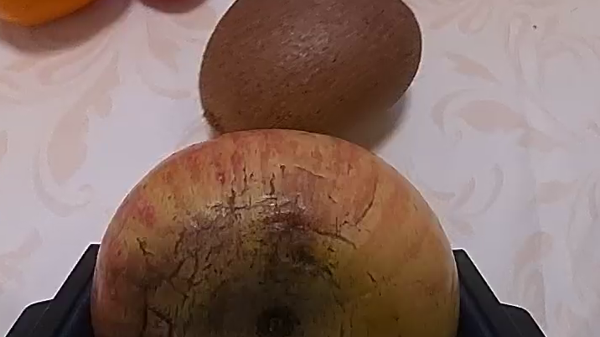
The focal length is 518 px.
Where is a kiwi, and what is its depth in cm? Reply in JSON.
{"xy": [313, 48], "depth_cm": 12.6}
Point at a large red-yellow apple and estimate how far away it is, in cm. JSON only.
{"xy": [275, 303], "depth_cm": 7.7}
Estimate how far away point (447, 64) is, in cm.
17.0
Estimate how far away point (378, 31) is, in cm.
13.0
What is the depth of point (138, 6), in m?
0.171
